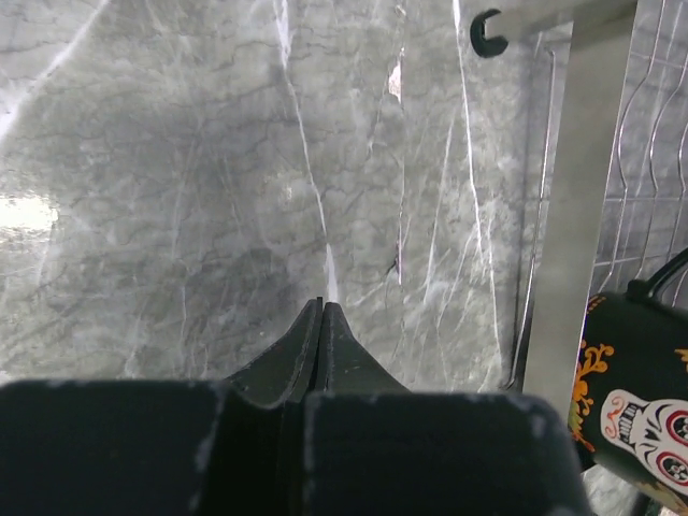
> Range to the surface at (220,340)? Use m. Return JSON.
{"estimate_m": 0.18}
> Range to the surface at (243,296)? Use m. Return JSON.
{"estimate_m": 0.18}
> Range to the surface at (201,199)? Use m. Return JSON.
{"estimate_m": 0.17}
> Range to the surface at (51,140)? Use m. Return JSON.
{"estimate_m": 0.14}
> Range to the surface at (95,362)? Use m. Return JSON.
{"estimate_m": 0.15}
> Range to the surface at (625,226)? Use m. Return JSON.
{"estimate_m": 0.32}
